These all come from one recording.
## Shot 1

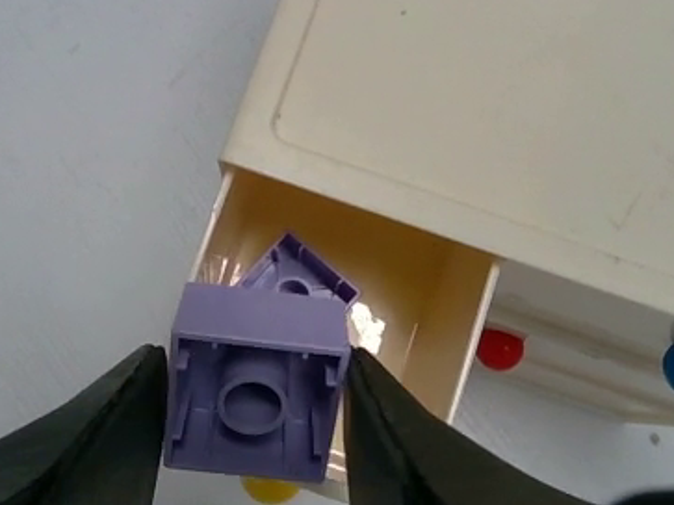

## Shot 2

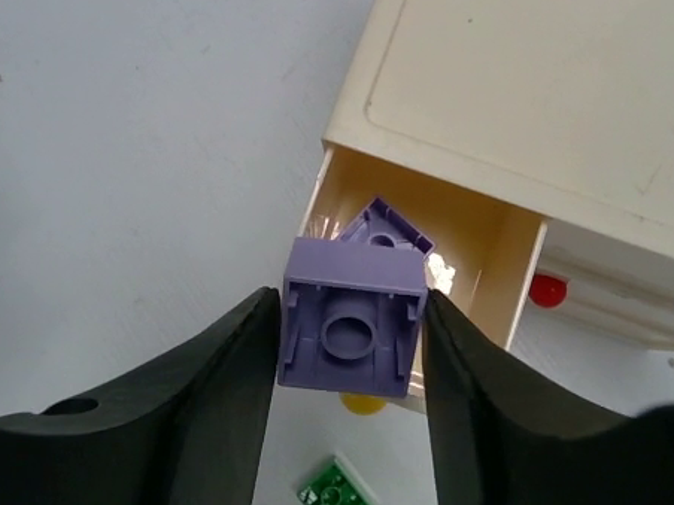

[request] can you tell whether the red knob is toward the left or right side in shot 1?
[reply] Right.
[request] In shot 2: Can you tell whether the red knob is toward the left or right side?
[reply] Right.
